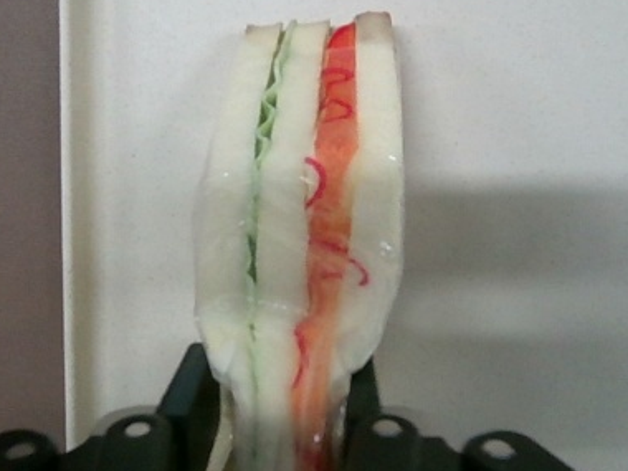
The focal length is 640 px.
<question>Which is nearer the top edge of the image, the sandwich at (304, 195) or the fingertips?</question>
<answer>the sandwich at (304, 195)</answer>
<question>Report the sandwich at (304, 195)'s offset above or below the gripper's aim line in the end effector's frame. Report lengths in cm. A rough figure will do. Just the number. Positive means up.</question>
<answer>5</answer>
